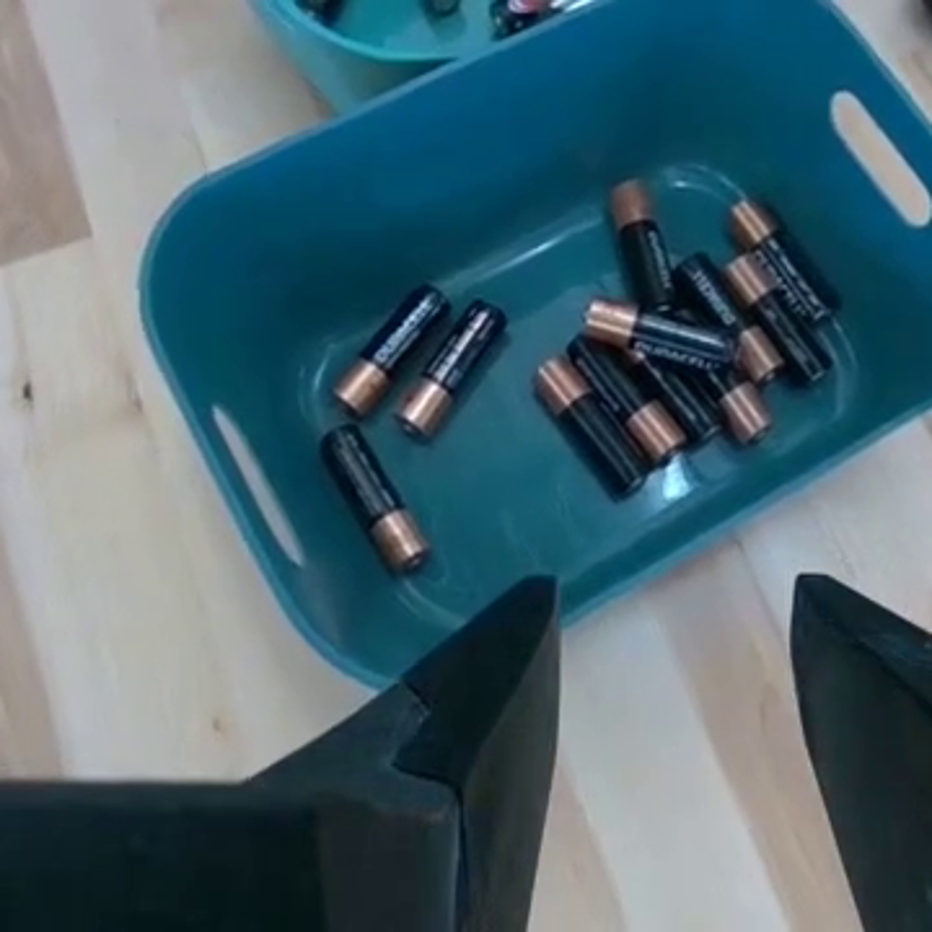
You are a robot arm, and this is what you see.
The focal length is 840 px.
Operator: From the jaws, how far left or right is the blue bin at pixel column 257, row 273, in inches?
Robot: 4 in left
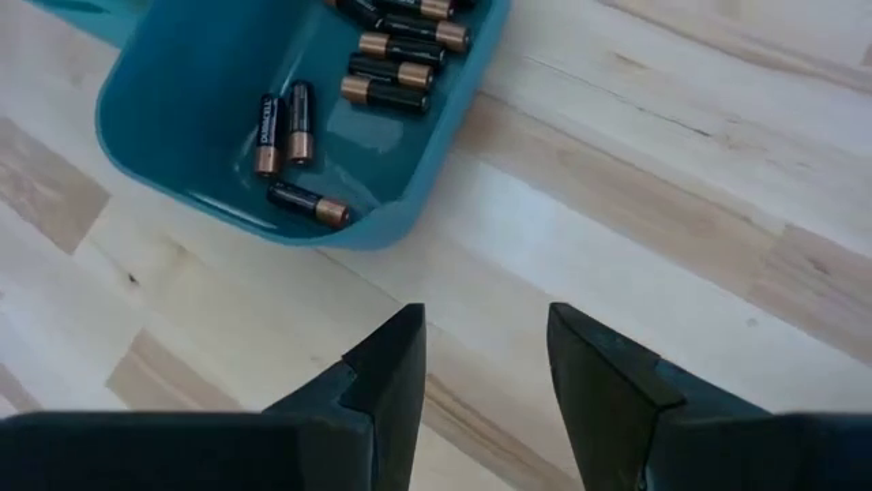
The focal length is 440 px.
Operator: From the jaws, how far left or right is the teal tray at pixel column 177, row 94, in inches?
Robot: 6 in left
